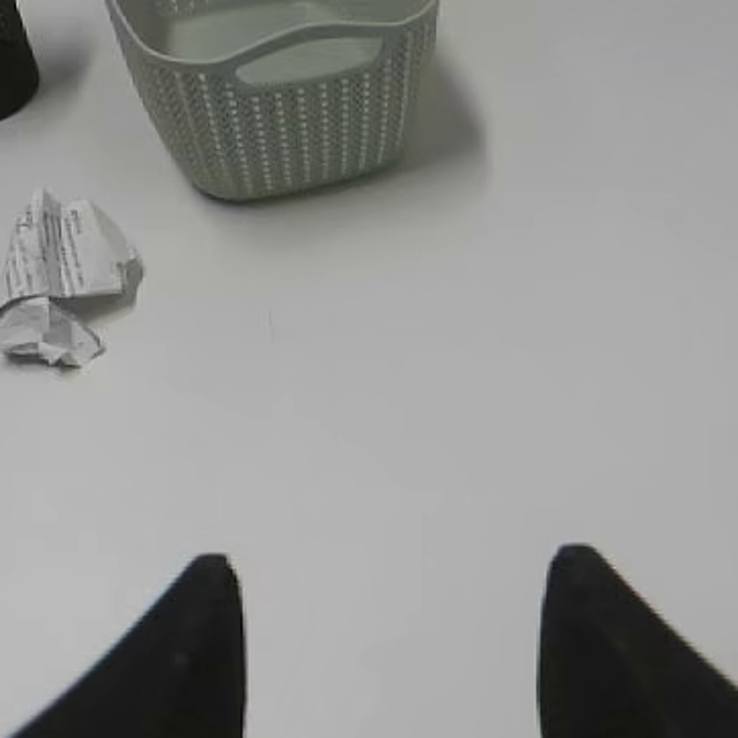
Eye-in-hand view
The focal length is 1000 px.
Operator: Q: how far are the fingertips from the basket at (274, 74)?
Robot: Roughly 41.2 cm.
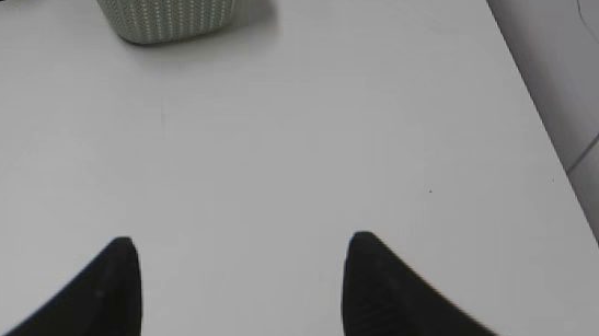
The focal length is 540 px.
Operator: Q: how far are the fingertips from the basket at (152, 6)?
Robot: Roughly 37.5 cm.
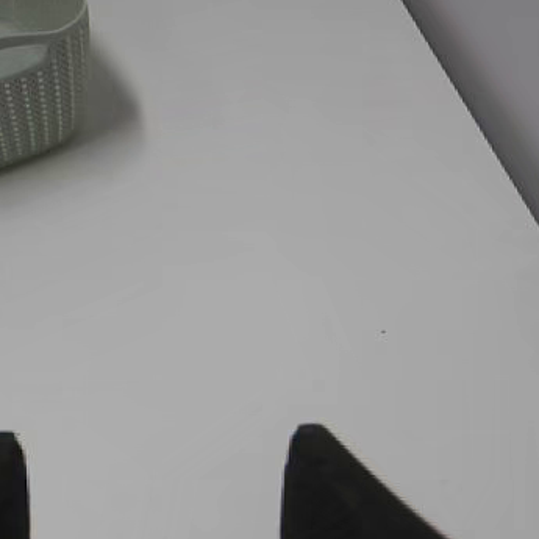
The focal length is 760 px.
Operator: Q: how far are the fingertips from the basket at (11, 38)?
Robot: Roughly 37.8 cm.
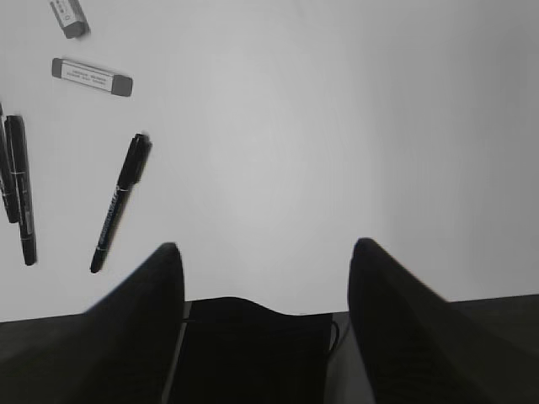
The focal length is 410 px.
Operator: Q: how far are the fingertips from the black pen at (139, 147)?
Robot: Roughly 24.4 cm.
